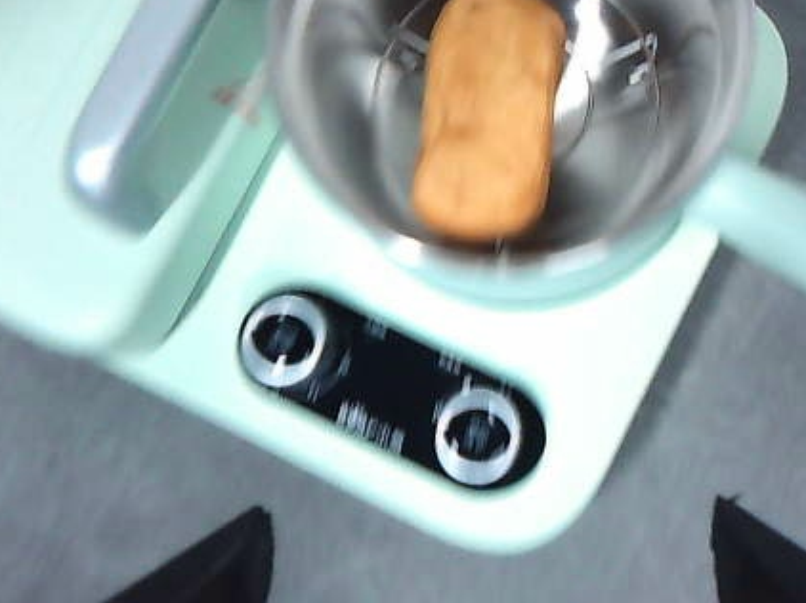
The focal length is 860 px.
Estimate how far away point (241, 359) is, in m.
0.352
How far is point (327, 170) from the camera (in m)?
0.274
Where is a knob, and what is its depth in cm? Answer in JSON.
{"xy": [478, 434], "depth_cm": 32.8}
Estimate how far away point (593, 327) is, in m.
0.345
